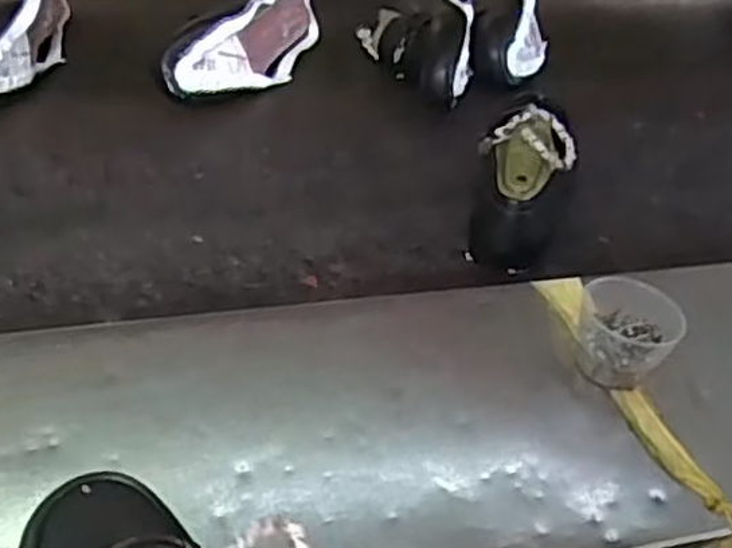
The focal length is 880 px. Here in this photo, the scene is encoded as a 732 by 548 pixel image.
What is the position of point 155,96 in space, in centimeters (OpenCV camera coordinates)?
(-21.7, -18.3, 89.0)

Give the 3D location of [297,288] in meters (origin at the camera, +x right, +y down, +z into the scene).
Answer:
(-0.053, 0.011, 0.673)

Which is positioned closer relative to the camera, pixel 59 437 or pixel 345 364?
pixel 59 437

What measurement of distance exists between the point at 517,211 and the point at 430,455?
0.239 meters

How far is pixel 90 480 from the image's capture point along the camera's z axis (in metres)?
0.419

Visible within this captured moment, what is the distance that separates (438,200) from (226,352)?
0.290 metres

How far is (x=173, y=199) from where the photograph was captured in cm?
75.1

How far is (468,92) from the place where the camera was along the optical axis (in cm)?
94.2

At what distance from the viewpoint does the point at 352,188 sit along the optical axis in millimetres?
789

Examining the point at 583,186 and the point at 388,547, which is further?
the point at 583,186

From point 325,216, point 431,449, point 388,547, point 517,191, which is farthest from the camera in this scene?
point 325,216

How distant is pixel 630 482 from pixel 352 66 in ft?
2.024

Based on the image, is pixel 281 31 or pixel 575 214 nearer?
pixel 575 214

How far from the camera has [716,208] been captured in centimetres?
82.0

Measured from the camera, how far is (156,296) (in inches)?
25.55

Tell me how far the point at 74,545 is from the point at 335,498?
14.5cm

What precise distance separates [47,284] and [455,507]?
353 millimetres

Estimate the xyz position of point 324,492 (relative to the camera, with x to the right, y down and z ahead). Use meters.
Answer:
(-0.023, 0.120, 0.483)

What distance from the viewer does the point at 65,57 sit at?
935 mm

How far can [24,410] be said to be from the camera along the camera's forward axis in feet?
1.632

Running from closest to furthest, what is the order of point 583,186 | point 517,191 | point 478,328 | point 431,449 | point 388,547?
1. point 388,547
2. point 431,449
3. point 478,328
4. point 517,191
5. point 583,186

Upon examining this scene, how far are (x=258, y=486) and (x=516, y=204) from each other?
1.021 feet

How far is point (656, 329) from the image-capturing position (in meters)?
0.564
